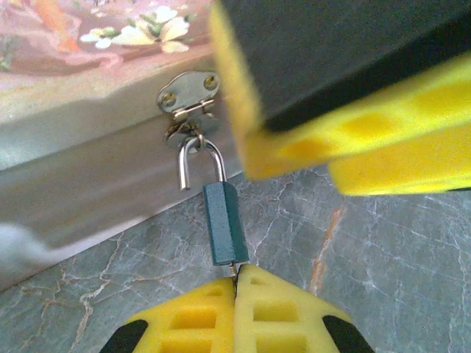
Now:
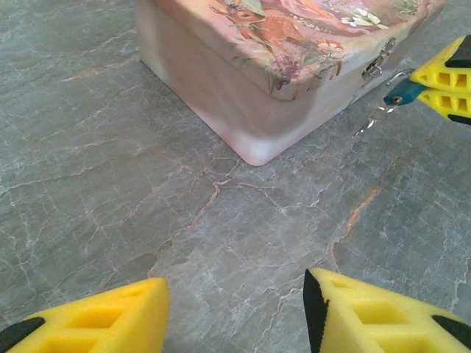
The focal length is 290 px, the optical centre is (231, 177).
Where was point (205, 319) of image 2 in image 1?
out of view
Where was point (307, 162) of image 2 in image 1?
hidden
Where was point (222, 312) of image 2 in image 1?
out of view
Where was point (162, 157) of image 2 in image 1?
out of view
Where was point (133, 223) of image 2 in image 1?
out of view
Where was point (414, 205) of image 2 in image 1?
[400, 214]
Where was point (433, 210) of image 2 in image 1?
[427, 212]
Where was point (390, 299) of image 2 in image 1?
on the gripper
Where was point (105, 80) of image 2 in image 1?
out of view
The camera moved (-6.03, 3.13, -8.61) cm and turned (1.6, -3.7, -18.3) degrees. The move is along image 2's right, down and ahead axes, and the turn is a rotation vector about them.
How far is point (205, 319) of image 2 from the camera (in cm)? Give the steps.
Same point in image 1: out of view, so can't triangulate
Depth: about 16.7 cm
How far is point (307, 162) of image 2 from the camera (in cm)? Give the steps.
Same point in image 1: hidden, so can't triangulate
Depth: about 24.6 cm
